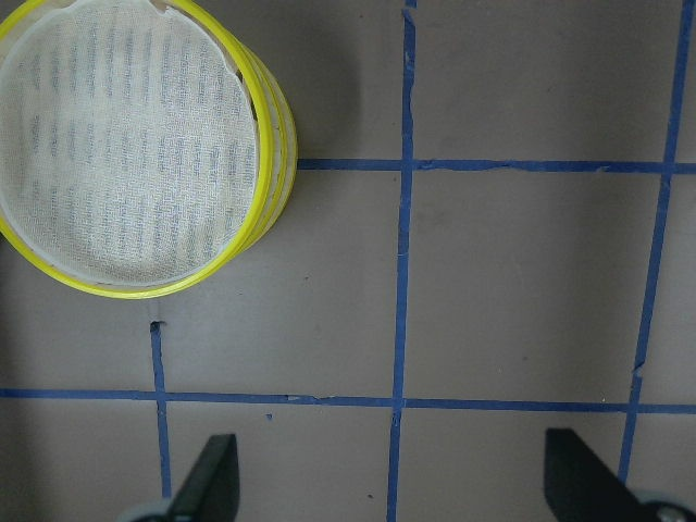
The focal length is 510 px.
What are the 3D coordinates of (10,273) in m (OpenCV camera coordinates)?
(-0.338, 0.012, 0.501)

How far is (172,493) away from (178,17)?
46.9cm

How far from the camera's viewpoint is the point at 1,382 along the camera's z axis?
20.74 inches

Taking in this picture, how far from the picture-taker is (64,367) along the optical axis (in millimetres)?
520

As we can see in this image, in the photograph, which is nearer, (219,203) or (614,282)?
(219,203)

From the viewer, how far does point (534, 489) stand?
52.9 cm

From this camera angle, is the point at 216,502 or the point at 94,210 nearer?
the point at 216,502

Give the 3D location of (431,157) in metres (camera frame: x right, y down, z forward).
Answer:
(0.074, -0.095, 0.463)

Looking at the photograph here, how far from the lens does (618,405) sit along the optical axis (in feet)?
1.662

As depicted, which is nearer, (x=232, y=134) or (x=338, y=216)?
(x=232, y=134)

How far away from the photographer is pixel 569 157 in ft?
1.505

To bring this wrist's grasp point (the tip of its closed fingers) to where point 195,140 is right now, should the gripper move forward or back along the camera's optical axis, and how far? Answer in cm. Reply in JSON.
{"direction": "forward", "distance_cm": 21.8}

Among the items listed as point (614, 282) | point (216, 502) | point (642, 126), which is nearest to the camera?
point (216, 502)

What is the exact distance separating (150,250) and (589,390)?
432 millimetres

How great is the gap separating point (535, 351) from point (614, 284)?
0.098m

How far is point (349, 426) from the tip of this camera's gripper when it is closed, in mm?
380

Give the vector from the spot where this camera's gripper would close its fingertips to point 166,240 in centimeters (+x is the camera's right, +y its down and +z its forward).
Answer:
(-15.4, -7.3, 23.2)

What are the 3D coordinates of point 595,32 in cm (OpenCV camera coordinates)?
(21.2, -19.8, 43.6)

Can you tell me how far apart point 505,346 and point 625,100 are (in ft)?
0.818

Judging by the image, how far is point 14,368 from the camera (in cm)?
52.3

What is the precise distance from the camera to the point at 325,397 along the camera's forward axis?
517 mm

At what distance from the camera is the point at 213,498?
120mm

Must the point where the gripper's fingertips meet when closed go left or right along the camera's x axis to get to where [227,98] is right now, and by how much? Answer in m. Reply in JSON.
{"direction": "left", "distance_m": 0.101}

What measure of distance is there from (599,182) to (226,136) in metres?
0.332

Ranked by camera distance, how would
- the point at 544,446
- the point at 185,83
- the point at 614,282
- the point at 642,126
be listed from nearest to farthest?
the point at 185,83 < the point at 642,126 < the point at 614,282 < the point at 544,446

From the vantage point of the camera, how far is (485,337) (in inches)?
19.58

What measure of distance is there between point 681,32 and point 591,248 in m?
0.200
